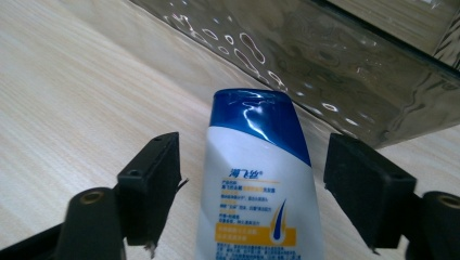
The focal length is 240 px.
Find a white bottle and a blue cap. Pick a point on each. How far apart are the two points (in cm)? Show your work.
White bottle: pixel (259, 224), depth: about 9.8 cm
Blue cap: pixel (253, 111), depth: about 11.2 cm
Offset in the image plane: about 4.9 cm
Depth offset = 11.2 - 9.8 = 1.4 cm
Distance = sqrt(offset in the image plane^2 + depth offset^2) = sqrt(4.9^2 + 1.4^2) = 5.1 cm
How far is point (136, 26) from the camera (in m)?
0.17
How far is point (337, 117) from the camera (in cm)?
13.2
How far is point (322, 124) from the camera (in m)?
0.15
